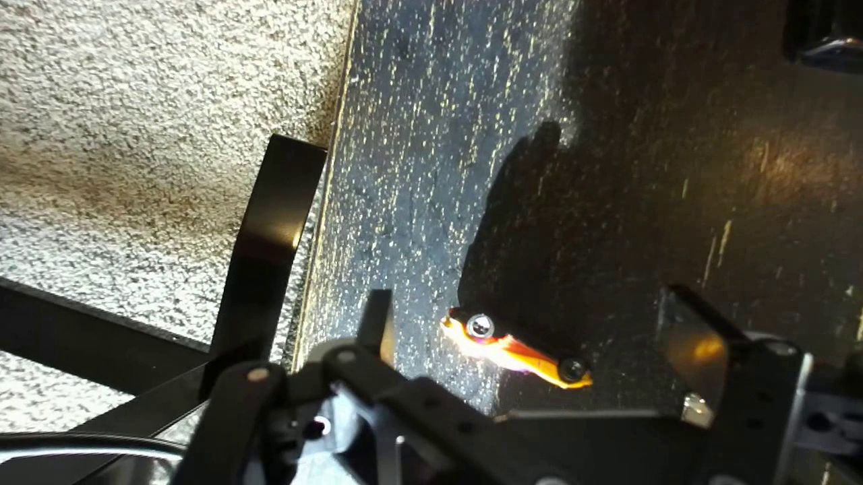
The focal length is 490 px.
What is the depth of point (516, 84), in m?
0.244
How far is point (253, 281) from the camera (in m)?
0.546
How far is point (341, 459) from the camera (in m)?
0.114
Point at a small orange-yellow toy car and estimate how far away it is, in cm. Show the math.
Pixel: (483, 344)
Edges: (441, 322), (589, 374)
Apparent size = √((589 - 441)² + (374 - 322)²) = 157 px
Actual size ≈ 7.9 cm
Distance = focal length × actual size / apparent size = 490 × 7.9 / 157 = 24.7 cm
